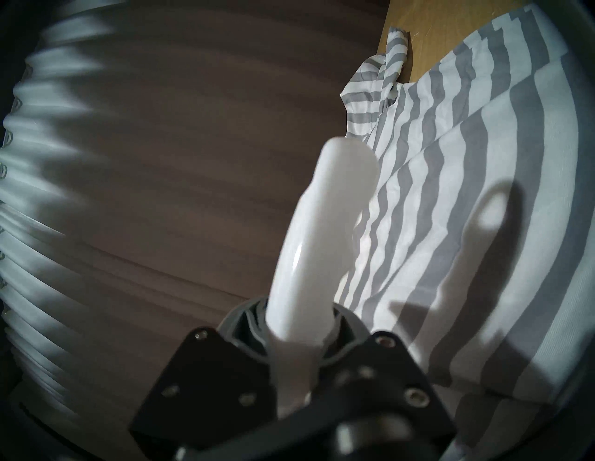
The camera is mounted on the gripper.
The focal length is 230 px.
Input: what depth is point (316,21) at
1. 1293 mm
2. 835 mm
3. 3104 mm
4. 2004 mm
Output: 2
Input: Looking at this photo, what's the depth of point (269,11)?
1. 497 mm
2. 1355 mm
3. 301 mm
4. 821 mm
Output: 4
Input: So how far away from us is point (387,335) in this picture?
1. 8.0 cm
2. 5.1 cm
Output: 1
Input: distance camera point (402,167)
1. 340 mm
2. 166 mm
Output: 2
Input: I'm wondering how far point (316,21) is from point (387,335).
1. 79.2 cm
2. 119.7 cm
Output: 2
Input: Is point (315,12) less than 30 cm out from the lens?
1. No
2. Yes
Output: 1
